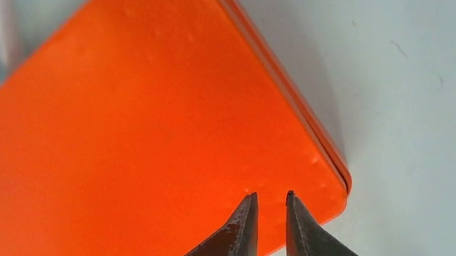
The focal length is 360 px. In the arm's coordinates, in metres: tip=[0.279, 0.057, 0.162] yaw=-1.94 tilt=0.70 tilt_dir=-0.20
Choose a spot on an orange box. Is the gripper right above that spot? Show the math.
Orange box: at (148, 121)
Going straight down, the gripper lands at: (289, 166)
Gap right in the picture ~ -0.092 m
Gap up in the picture ~ 0.027 m
Picture right, in the arm's axes = (cos(yaw), sin(yaw)) = (cos(-1.94), sin(-1.94)) = (-0.361, -0.933)
Picture up, in the arm's axes = (-sin(yaw), cos(yaw)) = (0.933, -0.361)
Move = gap right * picture right + gap up * picture up = -0.092 * (-0.361, -0.933) + 0.027 * (0.933, -0.361) = (0.058, 0.076) m
Goal = tip + move = (0.279, 0.057) + (0.058, 0.076) = (0.337, 0.133) m
Distance to move = sqrt(0.058**2 + 0.076**2) = 0.096 m
Lined up (within 0.02 m)? 0.096 >= 0.02, so no
